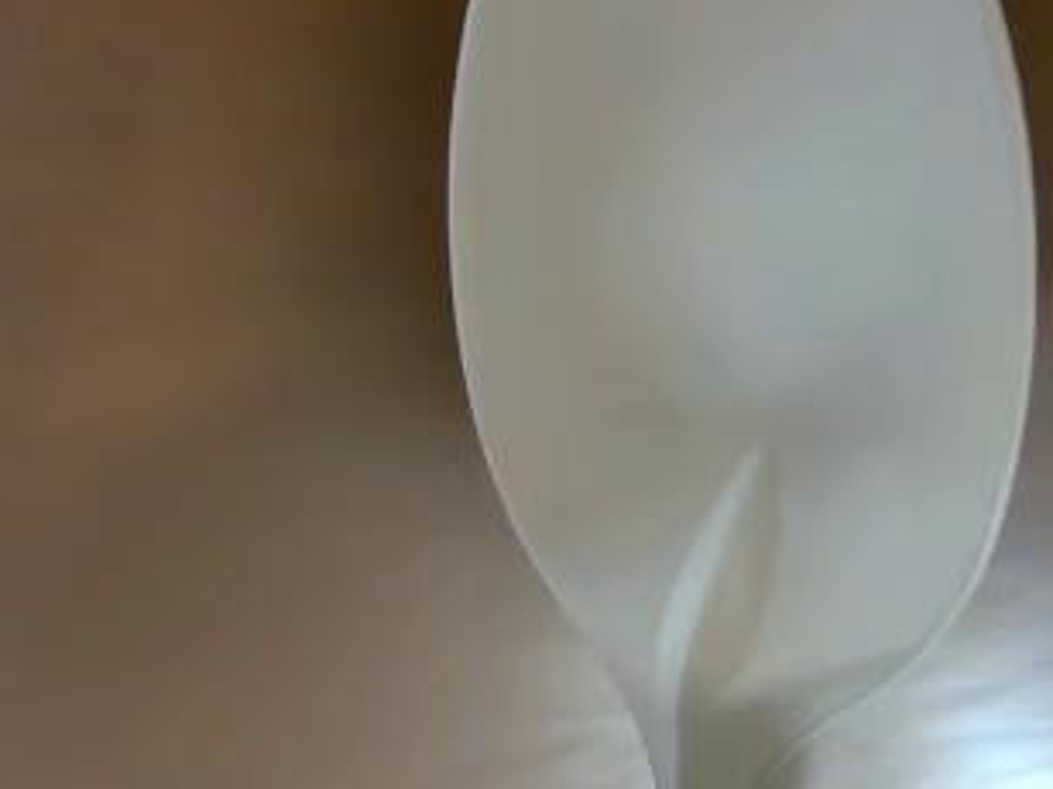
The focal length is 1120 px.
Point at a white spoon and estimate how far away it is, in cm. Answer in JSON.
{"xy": [746, 234], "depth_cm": 9.4}
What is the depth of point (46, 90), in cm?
10.3
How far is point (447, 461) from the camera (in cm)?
11.1
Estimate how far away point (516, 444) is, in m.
0.10
